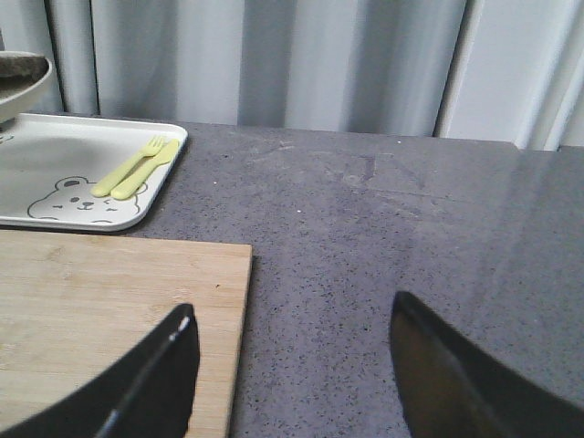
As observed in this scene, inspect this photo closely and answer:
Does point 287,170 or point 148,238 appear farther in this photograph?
point 287,170

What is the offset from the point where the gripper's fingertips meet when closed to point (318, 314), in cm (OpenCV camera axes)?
(2.1, 5.8, 26.6)

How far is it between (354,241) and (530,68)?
42.3 centimetres

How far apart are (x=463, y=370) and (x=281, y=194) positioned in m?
0.476

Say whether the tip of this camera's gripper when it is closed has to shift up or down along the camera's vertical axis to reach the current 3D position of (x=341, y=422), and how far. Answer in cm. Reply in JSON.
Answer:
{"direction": "down", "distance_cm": 11.0}

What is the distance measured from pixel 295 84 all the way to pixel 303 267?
383 millimetres

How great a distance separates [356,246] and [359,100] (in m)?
0.340

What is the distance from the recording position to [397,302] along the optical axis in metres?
0.109

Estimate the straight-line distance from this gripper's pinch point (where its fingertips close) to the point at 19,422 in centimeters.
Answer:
24.6

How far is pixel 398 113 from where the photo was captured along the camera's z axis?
73.7 centimetres

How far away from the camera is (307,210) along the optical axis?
0.523 meters

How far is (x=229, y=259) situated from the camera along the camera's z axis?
409mm

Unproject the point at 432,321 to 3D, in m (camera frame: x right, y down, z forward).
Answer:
(0.030, 0.024, 0.096)

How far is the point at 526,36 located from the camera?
0.648 meters

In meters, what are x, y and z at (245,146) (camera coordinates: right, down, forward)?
(-0.065, -0.091, 0.658)

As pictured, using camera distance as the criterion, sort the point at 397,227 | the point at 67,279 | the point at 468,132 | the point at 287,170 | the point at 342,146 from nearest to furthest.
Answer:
1. the point at 67,279
2. the point at 397,227
3. the point at 287,170
4. the point at 342,146
5. the point at 468,132

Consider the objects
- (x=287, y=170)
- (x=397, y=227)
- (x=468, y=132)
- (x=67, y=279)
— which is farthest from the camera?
(x=468, y=132)

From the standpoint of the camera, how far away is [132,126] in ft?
2.182

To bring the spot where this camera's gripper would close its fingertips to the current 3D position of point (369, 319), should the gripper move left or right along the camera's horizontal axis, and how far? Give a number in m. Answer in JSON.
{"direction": "right", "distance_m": 0.065}

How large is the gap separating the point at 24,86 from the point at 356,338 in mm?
393

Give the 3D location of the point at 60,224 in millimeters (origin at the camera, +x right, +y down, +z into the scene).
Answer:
(-228, 16, 452)

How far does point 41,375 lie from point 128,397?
0.908 ft

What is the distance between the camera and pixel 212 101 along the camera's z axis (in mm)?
743

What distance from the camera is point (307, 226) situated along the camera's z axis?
49.4 cm

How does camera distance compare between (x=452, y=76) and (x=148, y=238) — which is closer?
(x=148, y=238)

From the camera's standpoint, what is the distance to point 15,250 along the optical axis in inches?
15.79
